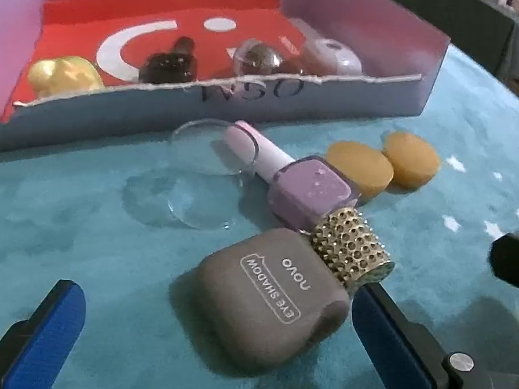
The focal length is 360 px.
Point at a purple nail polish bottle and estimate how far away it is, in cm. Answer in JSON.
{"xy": [301, 182], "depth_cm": 15.9}
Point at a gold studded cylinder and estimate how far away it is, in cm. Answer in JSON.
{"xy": [350, 249], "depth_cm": 13.3}
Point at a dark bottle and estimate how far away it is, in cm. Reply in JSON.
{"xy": [171, 60], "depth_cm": 22.4}
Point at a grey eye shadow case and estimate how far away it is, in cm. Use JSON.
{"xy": [271, 301], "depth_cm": 11.6}
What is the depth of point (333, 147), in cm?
18.2
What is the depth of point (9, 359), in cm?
6.7
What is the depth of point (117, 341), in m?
0.118
